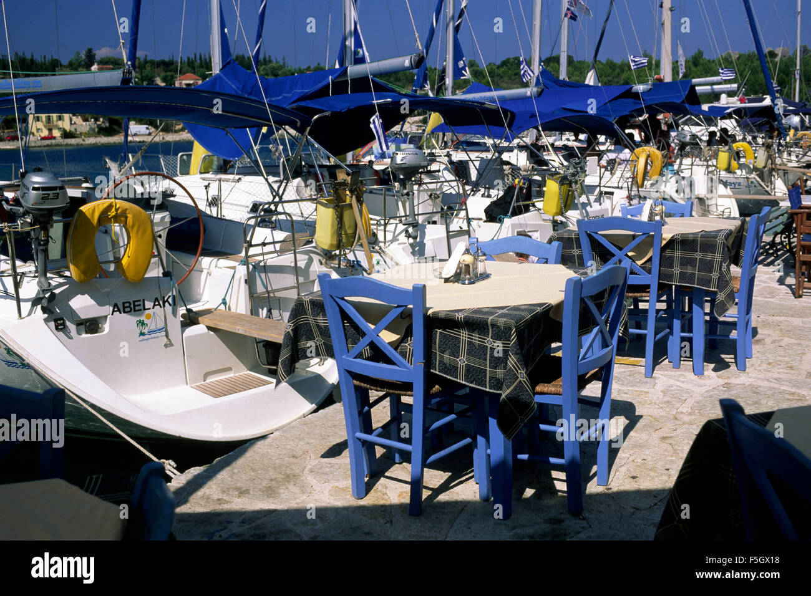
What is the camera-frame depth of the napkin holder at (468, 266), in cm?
376.8
